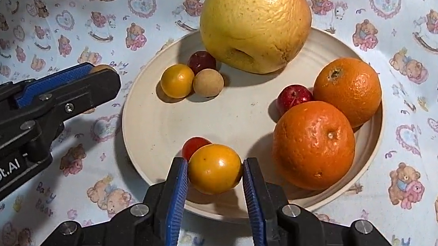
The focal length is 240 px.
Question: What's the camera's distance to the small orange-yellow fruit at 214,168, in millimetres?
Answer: around 114 millimetres

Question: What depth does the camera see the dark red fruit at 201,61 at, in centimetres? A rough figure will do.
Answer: around 21 centimetres

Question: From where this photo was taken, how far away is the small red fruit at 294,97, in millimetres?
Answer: around 161 millimetres

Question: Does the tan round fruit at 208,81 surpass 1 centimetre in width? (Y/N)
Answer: Y

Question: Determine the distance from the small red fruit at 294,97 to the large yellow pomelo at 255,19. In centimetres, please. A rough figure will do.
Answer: around 6 centimetres

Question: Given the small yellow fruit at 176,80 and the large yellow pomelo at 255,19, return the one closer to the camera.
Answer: the large yellow pomelo

